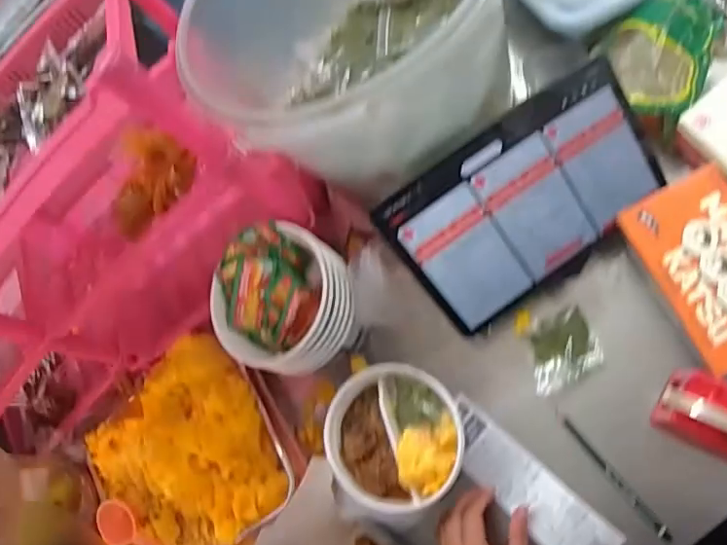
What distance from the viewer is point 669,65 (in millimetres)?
509

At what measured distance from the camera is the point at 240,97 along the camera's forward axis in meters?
0.608

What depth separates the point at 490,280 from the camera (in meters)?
0.547

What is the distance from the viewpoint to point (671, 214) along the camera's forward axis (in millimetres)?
483

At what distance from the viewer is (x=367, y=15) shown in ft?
2.106

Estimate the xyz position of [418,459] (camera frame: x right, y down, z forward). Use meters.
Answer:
(0.042, 0.163, 0.512)

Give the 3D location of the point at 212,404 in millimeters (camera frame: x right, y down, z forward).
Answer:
(-172, 137, 631)

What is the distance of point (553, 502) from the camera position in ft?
1.689

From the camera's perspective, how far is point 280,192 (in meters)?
0.636

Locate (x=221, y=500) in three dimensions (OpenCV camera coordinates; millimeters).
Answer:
(-172, 239, 616)

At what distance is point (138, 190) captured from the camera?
1.857 feet

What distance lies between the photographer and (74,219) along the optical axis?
61.1 centimetres
